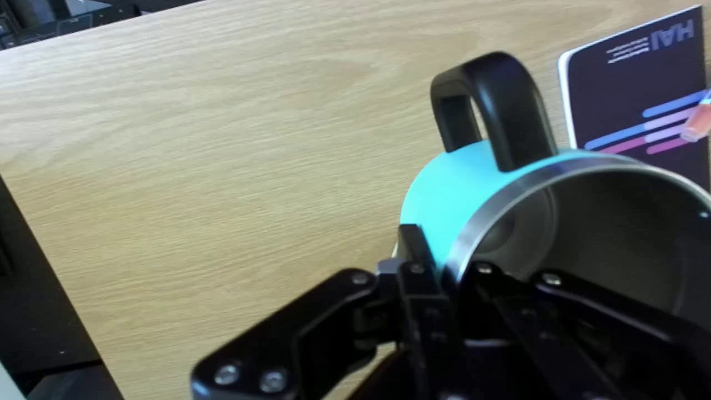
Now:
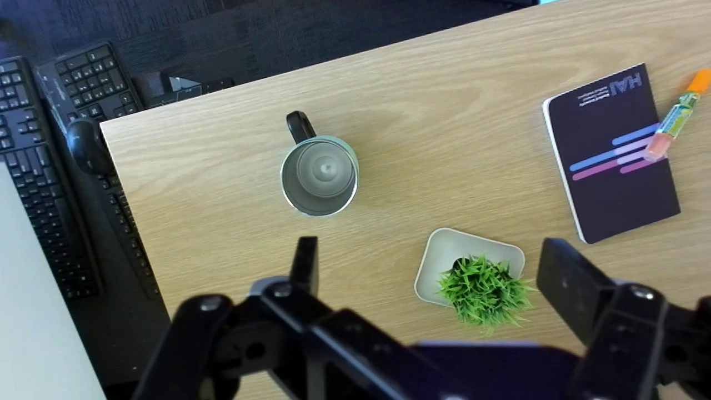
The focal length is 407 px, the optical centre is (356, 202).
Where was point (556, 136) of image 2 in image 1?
[572, 103]
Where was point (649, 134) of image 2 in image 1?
[692, 105]
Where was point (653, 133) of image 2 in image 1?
[697, 103]
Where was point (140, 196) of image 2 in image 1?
[18, 169]
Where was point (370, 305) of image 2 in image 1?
hidden
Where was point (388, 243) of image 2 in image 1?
[350, 232]
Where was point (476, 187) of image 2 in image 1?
hidden
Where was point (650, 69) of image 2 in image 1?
[704, 16]
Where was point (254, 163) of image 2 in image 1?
[171, 129]
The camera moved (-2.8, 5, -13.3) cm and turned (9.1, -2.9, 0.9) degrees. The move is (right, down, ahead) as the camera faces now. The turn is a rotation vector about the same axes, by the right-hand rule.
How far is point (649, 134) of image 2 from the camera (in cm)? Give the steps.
Match in image 1: (692, 105)
Lens distortion: small
With the camera's turn undone = (692, 105) rotated by (-9.1, 2.9, -0.9) degrees = (717, 163)
Parallax in x = 717 - 649 = 68 px
Pixels from centre = 717 - 356 = 361 px
Depth = (focal length * move right - pixels from centre * move ahead) / parallax = (407 * (-2.8) - 361 * (-13.3)) / 68 = (-1139.6 - (-4801.3)) / 68 = 3661.7 / 68 = 53.8 cm
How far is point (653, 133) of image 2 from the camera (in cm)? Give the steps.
Match in image 1: (697, 103)
Lens distortion: small
With the camera's turn undone = (697, 103) rotated by (-9.1, 2.9, -0.9) degrees = (722, 161)
Parallax in x = 722 - 653 = 69 px
Pixels from centre = 722 - 356 = 366 px
Depth = (focal length * move right - pixels from centre * move ahead) / parallax = (407 * (-2.8) - 366 * (-13.3)) / 69 = (-1139.6 - (-4867.8)) / 69 = 3728.2 / 69 = 54.0 cm
